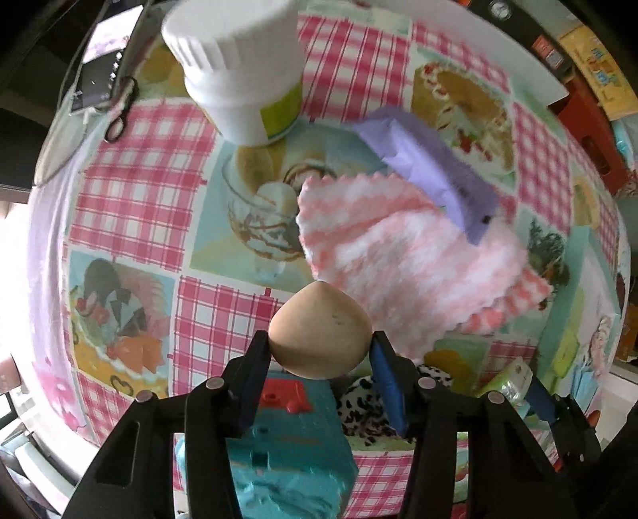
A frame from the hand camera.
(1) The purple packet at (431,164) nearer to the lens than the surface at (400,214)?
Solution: Yes
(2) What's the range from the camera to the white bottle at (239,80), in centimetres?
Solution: Approximately 6.9 cm
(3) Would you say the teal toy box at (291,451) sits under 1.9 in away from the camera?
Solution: No
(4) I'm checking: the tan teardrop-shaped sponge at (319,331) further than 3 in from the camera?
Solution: Yes
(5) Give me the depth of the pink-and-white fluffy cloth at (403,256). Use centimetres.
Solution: Approximately 13.7 cm
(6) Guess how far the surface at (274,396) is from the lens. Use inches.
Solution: Approximately 4.6 in
